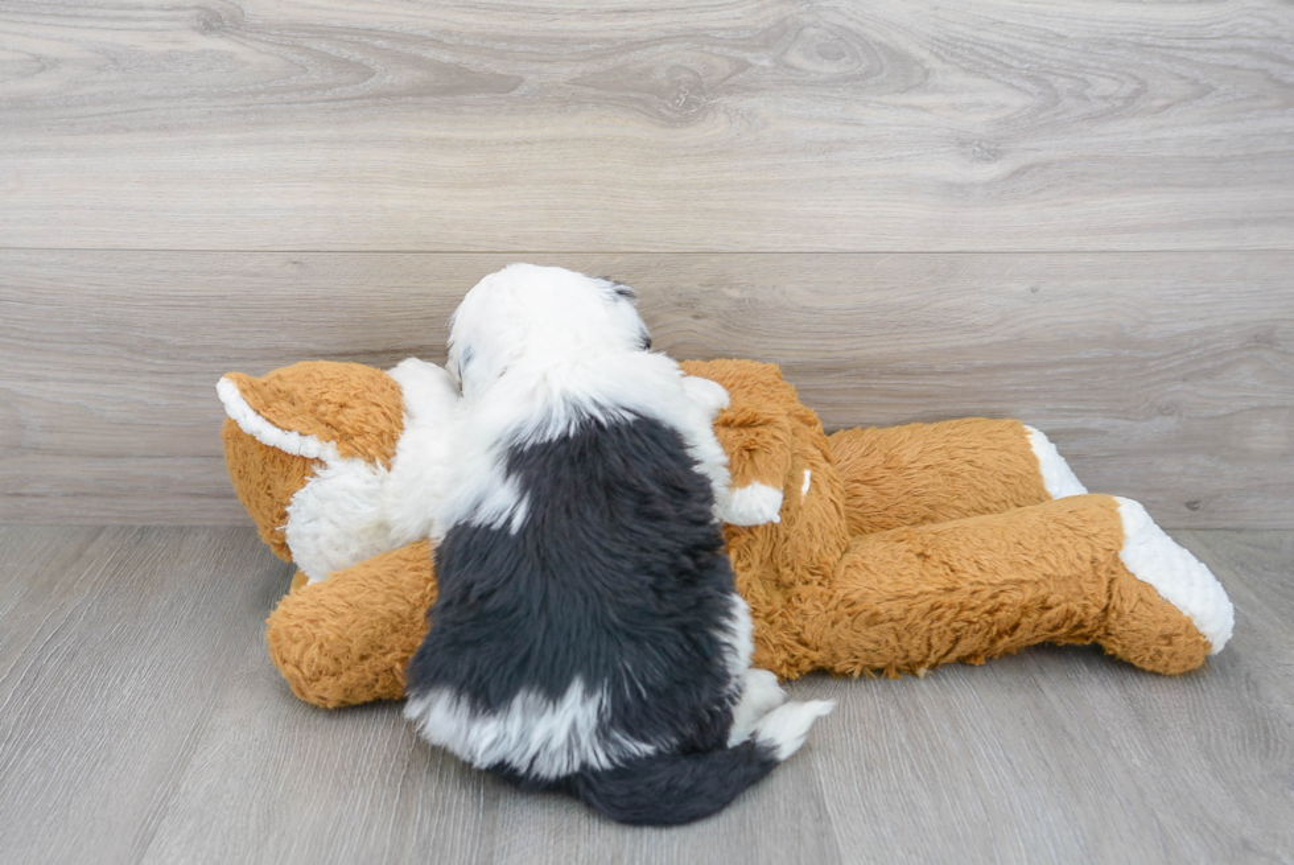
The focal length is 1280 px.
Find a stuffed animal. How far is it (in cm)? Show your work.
Location: (806, 573)
Endpoints: (235, 486), (1210, 573)
Span in the image = sqrt((1210 - 235)^2 + (573 - 486)^2) = 979 px
True span ≈ 62.0 cm
Depth = focal length * true span / span in the image = 1280 * 62.0 / 979 = 81.1 cm
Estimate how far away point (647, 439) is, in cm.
73.3
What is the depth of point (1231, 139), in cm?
89.7
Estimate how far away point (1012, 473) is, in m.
0.909
